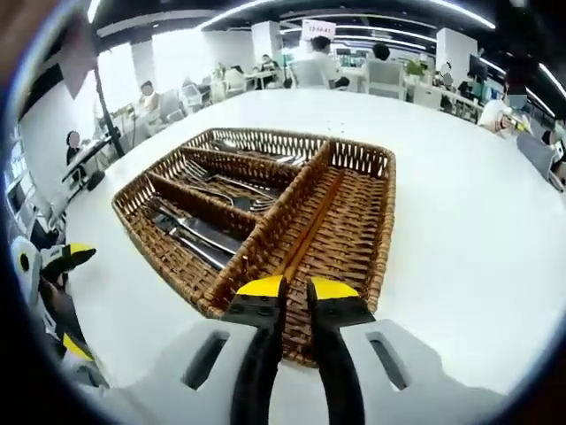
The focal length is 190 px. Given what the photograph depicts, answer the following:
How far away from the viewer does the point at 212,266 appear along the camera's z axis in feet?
0.504

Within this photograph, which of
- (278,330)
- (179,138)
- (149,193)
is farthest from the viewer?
(179,138)

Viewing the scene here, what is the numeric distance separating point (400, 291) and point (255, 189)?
18.6cm

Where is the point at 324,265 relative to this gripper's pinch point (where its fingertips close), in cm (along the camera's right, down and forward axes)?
(1.4, 0.0, 1.9)

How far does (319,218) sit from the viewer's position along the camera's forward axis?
7.07 inches

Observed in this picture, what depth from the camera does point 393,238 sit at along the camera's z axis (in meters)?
0.161

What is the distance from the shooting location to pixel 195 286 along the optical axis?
0.458ft

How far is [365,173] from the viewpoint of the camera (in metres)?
0.219

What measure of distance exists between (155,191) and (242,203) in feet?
0.564

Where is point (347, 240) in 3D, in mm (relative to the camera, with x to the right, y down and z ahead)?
(48, 38, 161)

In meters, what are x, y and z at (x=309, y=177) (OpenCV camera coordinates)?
(0.017, -0.021, 0.191)

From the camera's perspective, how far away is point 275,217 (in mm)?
148

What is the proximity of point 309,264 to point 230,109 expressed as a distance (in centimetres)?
53.4

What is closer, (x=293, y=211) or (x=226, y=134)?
(x=293, y=211)

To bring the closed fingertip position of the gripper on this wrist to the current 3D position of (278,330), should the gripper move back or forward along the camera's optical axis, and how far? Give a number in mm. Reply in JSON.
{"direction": "back", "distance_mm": 66}

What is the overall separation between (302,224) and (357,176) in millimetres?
96

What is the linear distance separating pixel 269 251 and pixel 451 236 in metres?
0.192

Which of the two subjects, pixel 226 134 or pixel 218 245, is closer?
pixel 218 245

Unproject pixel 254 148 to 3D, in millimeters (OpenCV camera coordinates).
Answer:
(-61, -79, 285)

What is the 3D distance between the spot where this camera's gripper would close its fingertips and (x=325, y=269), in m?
0.022

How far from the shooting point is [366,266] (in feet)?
0.460

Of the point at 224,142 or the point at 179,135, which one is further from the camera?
the point at 179,135

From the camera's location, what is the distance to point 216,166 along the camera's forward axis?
0.248 metres

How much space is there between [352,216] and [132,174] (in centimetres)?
48.0

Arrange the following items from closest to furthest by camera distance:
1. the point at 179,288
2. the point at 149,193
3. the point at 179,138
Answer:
the point at 179,288 < the point at 149,193 < the point at 179,138

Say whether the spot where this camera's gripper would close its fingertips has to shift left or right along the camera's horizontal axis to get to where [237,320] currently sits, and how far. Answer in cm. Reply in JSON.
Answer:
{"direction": "left", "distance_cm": 3.4}

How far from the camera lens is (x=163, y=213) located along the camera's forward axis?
0.681 feet
